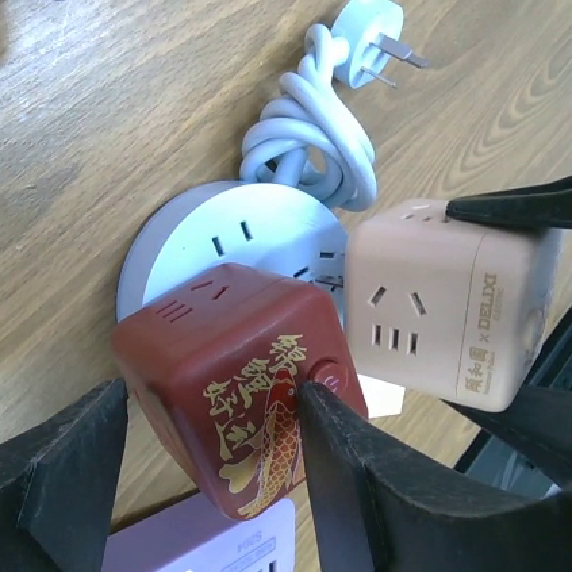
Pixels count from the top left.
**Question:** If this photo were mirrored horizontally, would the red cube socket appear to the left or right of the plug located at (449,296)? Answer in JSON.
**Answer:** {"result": "right"}

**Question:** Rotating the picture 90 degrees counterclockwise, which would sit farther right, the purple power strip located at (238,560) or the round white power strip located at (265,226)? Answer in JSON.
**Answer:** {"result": "the purple power strip"}

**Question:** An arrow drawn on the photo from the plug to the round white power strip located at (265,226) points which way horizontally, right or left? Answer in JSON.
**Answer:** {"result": "left"}

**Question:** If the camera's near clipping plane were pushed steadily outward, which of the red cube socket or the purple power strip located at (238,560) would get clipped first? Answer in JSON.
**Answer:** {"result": "the red cube socket"}

